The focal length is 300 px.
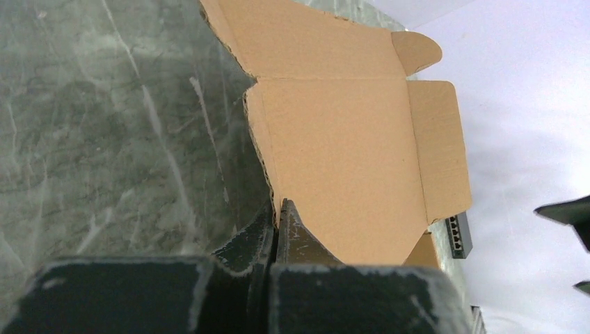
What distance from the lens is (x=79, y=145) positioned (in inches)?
6.13

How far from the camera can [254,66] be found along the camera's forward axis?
0.573 ft

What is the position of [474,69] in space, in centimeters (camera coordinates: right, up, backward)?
(40.4, 22.1, -66.6)

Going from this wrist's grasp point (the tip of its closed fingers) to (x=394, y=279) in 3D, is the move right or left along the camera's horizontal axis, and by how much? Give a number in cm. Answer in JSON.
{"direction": "right", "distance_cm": 1.7}

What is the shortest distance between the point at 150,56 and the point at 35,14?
58mm

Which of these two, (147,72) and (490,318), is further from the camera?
(490,318)

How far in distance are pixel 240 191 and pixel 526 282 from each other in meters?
0.77

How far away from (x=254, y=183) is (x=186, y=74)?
0.314 feet

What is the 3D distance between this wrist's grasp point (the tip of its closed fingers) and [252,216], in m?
0.09

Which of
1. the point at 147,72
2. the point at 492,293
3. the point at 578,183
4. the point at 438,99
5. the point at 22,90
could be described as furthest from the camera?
the point at 492,293

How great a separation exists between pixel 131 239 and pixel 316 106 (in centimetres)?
14.5

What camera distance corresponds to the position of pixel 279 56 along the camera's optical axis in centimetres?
19.4

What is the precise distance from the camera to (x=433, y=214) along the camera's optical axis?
14.01 inches

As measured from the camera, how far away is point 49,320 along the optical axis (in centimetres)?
3.0

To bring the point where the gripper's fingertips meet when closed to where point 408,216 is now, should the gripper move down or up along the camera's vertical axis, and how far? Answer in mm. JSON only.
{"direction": "down", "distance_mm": 32}

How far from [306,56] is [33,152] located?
0.553 ft

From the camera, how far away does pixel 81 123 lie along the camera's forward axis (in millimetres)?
158

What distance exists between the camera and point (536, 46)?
0.59 m

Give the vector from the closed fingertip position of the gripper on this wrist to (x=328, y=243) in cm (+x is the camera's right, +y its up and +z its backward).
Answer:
(3.0, -3.3, -5.7)

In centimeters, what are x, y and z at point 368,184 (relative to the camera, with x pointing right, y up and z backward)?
(6.3, -1.3, -25.6)

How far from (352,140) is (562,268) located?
2.289ft

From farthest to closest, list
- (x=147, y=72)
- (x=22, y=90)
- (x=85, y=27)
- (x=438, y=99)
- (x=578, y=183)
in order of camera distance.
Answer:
(x=578, y=183)
(x=438, y=99)
(x=147, y=72)
(x=85, y=27)
(x=22, y=90)

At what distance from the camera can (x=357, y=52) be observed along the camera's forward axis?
0.27 meters

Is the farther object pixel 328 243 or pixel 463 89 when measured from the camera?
pixel 463 89

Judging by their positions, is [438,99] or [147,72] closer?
[147,72]

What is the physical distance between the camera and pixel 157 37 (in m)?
0.20

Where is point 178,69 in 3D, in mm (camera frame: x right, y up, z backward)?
(-81, 70, -210)
